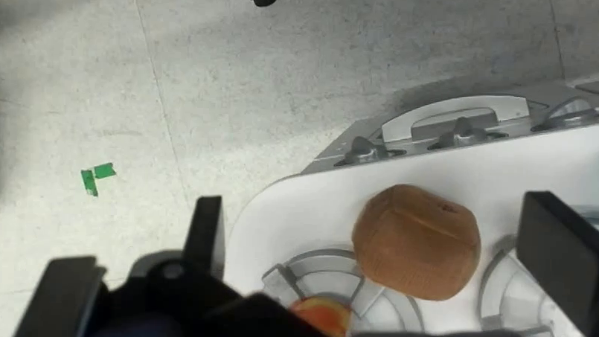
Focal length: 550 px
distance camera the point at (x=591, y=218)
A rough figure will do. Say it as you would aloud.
Thirty-seven centimetres.
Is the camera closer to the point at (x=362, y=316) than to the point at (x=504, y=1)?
Yes.
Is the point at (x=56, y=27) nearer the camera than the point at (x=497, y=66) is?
No.
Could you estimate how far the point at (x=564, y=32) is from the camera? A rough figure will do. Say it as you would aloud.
Seventy-five centimetres.
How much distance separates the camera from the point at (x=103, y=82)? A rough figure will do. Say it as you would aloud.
Ninety-five centimetres.
